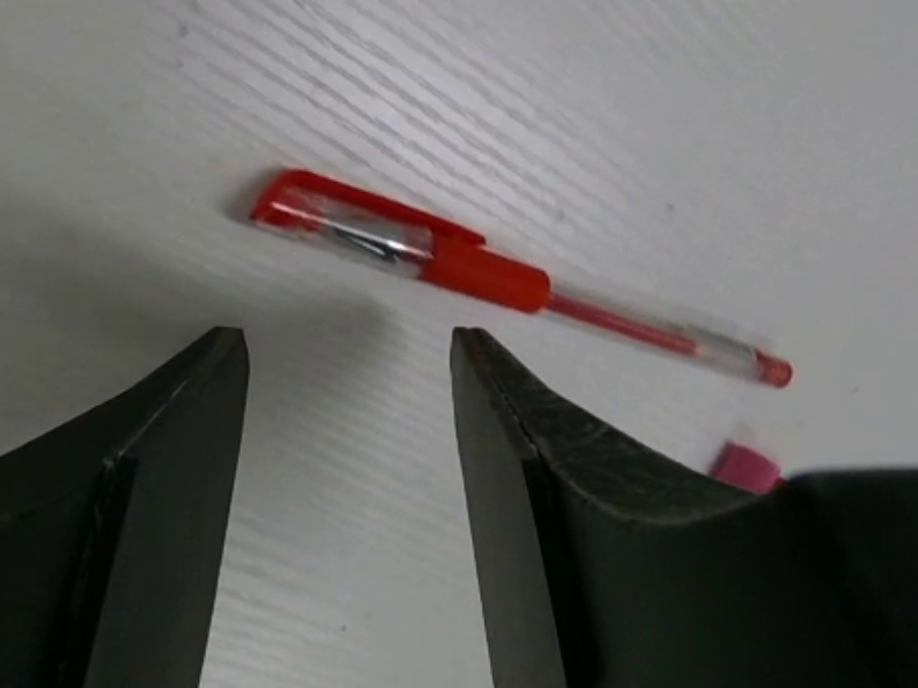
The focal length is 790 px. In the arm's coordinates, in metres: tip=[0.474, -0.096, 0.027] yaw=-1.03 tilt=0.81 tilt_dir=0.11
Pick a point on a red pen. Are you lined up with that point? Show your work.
Red pen: at (317, 208)
Spot straight below the gripper: (324, 327)
Error right in the image ≈ -0.003 m
Error up in the image ≈ 0.024 m
Image right, in the arm's axes = (cos(yaw), sin(yaw)) = (cos(-1.03), sin(-1.03)) = (0.515, -0.857)
Image up, in the arm's axes = (-sin(yaw), cos(yaw)) = (0.857, 0.515)
Move = error right * image right + error up * image up = -0.003 * (0.515, -0.857) + 0.024 * (0.857, 0.515) = (0.019, 0.015) m
Goal = tip + move = (0.474, -0.096) + (0.019, 0.015) = (0.493, -0.081) m
Length of the move = sqrt(0.019^2 + 0.015^2) = 0.024 m
Lined up (within 0.02 m)? 0.024 >= 0.02, so no
